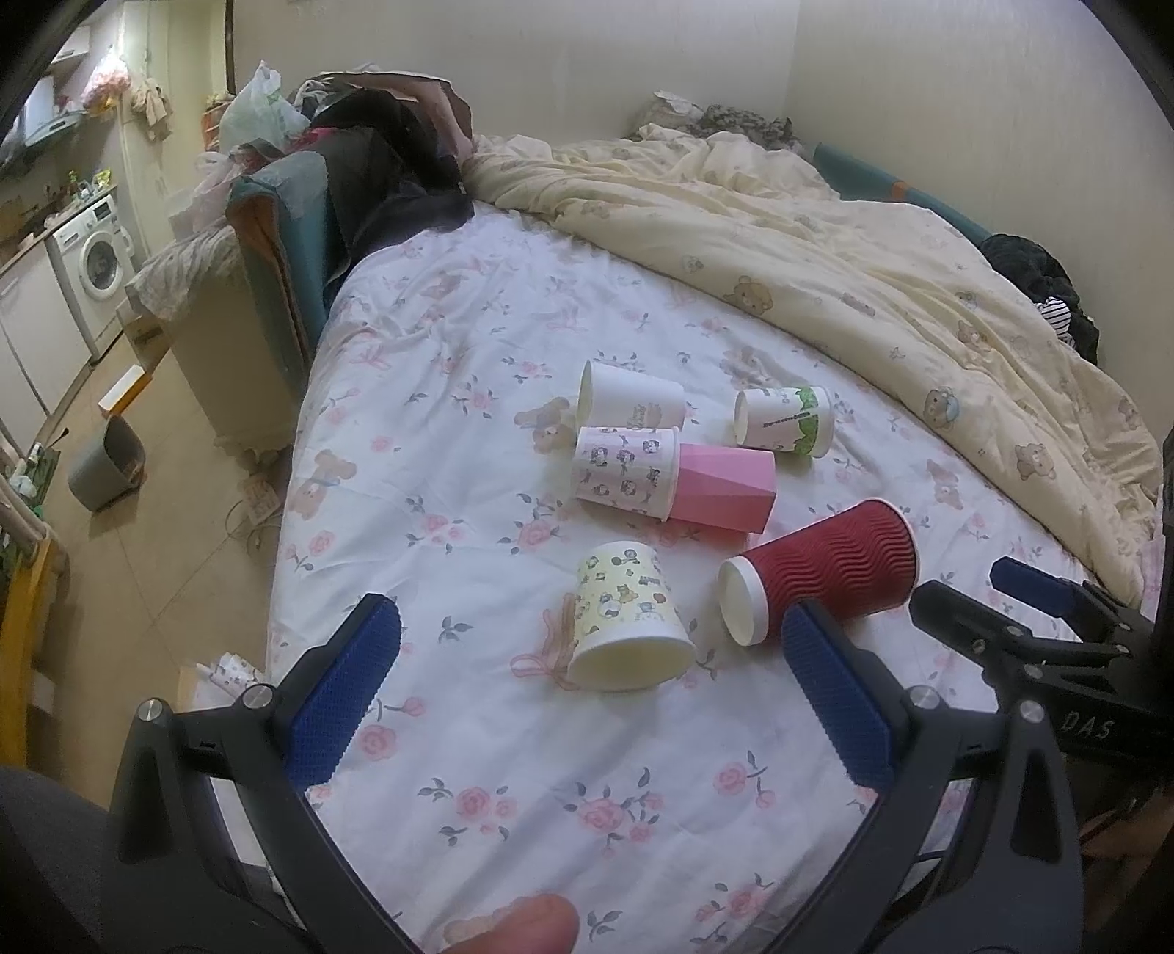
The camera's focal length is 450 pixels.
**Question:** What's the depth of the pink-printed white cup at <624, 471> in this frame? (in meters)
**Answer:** 0.313 meters

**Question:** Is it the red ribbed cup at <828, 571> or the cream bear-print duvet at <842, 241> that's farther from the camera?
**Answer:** The cream bear-print duvet

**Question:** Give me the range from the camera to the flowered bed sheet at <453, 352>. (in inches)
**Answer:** 17.6 inches

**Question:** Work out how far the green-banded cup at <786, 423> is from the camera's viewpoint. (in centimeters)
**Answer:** 37.6 centimeters

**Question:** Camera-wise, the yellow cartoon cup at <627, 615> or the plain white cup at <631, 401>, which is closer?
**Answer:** The yellow cartoon cup

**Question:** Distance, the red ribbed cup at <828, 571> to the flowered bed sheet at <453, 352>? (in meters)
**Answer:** 0.397 meters

